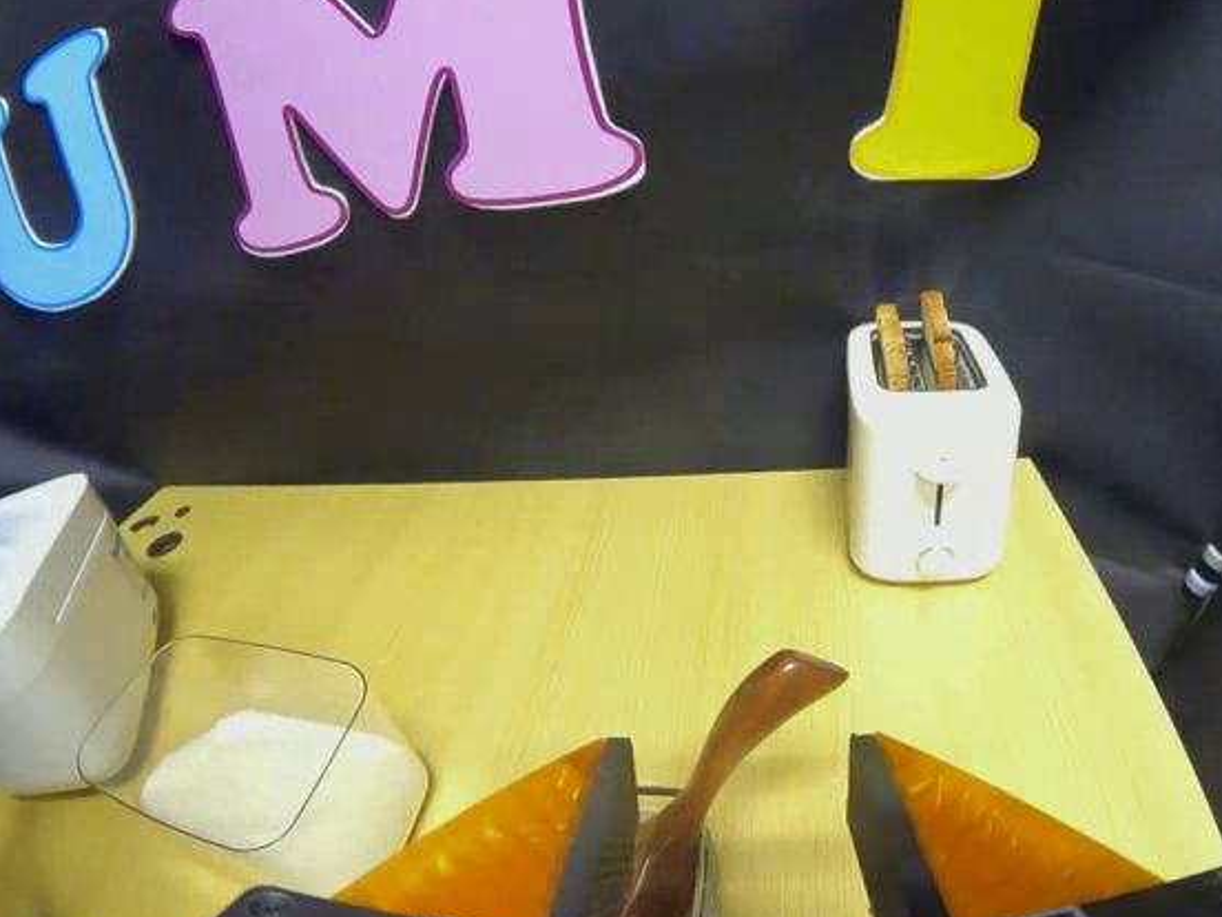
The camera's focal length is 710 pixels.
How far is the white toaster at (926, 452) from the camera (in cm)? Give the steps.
Physical span: about 11.8 cm
Endpoints: (848, 452), (1015, 452)
Span in pixels = 1015 - 848 = 167 px
Distance from the camera = focal length * physical span / span in pixels = 710 * 11.8 / 167 = 50.2 cm
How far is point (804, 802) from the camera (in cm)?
36.1
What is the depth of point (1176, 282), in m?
0.496
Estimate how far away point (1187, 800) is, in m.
0.294
